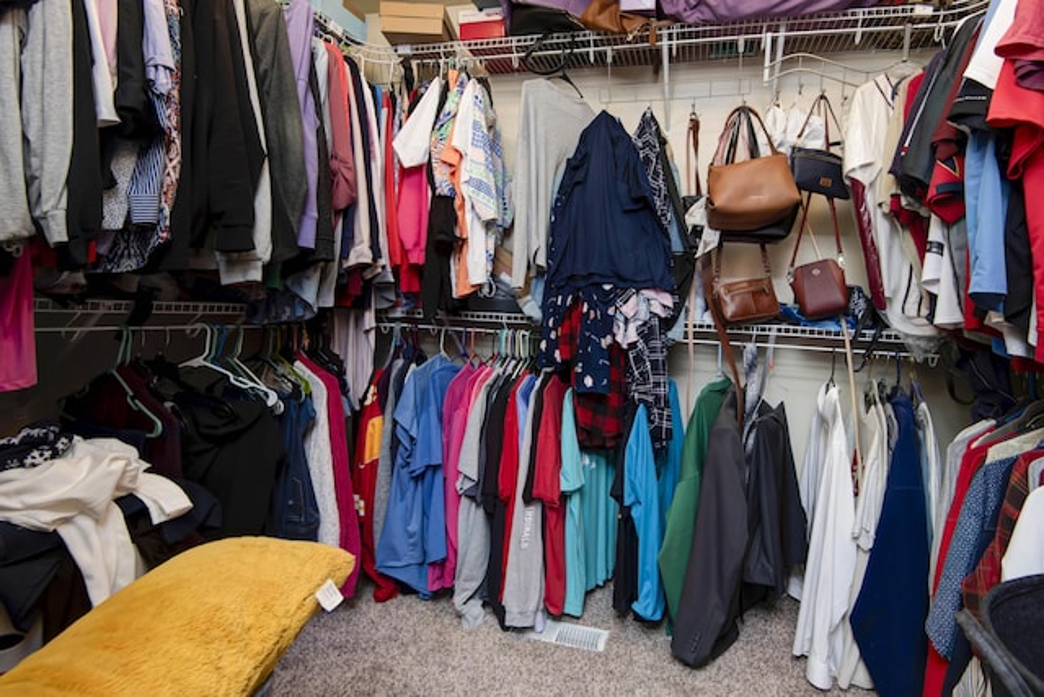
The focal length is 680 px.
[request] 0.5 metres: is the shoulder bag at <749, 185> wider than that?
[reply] no
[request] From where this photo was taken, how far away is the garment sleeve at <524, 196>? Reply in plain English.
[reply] I'd say 2.14 metres.
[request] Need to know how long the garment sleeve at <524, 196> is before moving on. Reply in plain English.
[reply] It comes to about 0.64 metres.
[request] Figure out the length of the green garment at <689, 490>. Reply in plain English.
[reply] It's 0.72 metres long.
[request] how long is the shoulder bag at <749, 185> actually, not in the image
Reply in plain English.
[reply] close to 0.38 metres
